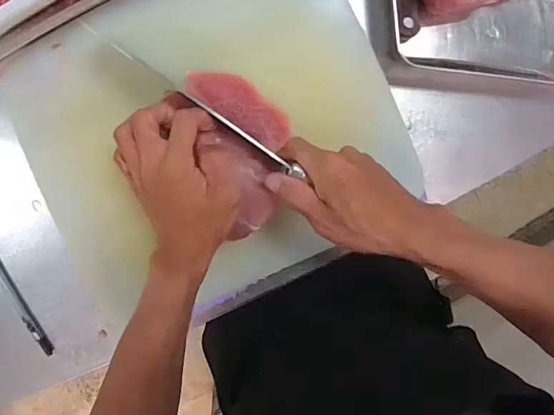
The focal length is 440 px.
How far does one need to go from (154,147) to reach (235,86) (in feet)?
0.415

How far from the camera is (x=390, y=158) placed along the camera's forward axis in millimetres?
457

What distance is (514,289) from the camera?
27.9cm

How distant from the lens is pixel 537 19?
1.574 feet

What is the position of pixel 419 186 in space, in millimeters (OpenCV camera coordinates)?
(159, -23, 473)

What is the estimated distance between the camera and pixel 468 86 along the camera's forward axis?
490 mm

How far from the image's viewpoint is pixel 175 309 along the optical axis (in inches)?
14.17

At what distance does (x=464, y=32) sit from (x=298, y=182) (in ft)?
1.025

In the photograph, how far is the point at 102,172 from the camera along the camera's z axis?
458 millimetres

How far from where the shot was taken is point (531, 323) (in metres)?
0.280

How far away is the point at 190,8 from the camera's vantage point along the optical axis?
1.371 ft

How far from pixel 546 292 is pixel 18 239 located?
0.549 metres

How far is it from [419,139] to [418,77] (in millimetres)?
74

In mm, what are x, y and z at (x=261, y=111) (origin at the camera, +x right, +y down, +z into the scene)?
(-15, -96, 434)

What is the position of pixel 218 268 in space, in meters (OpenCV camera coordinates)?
(-0.065, 0.069, 0.488)

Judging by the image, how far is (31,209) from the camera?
460 millimetres
